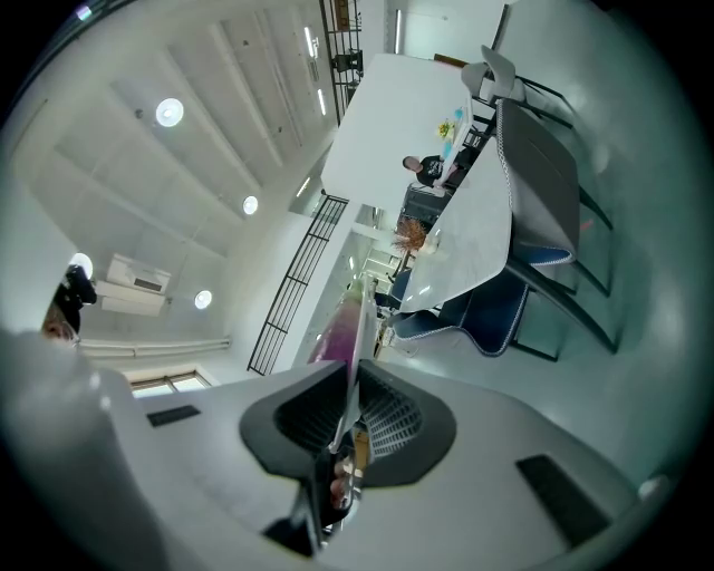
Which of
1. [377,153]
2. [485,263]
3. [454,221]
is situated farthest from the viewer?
[377,153]

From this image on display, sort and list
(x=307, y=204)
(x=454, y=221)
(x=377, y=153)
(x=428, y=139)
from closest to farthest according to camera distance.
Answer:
1. (x=454, y=221)
2. (x=428, y=139)
3. (x=377, y=153)
4. (x=307, y=204)

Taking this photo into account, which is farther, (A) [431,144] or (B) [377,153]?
(B) [377,153]

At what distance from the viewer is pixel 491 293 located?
28.40 inches

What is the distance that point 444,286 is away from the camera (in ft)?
2.028

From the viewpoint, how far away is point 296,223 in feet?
17.457

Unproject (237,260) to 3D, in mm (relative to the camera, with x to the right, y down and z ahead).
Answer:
(-3994, -724, 4998)

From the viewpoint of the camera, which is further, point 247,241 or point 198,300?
point 247,241

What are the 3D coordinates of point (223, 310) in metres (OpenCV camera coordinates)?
(-4.362, 0.953, 4.724)

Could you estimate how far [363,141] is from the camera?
120.34 inches

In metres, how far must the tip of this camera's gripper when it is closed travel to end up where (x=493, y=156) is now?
0.788

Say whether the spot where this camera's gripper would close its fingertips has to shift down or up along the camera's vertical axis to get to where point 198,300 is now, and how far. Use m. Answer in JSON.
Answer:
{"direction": "down", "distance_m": 0.423}

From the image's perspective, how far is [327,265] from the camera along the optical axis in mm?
4904

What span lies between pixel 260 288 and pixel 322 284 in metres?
2.055

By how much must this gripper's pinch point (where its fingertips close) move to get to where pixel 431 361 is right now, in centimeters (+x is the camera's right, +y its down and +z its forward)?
(102.2, 102.5, 193.1)

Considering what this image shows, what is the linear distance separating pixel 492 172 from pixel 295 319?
4.974 metres

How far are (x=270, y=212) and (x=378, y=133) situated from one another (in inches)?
171.52

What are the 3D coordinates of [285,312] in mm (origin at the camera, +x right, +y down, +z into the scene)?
(-2103, 925, 4778)

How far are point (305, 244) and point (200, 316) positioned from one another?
4144 mm

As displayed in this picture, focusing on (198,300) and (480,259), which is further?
(198,300)

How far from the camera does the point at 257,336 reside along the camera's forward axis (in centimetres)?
464.3

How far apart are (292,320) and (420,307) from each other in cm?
444.7

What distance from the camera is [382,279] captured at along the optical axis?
7505mm

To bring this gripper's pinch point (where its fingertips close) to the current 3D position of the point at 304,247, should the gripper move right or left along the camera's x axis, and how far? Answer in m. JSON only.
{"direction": "left", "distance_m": 1.627}

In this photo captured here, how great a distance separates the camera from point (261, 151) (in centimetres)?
452.5

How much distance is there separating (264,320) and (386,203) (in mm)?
5057

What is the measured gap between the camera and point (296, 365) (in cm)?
464.4
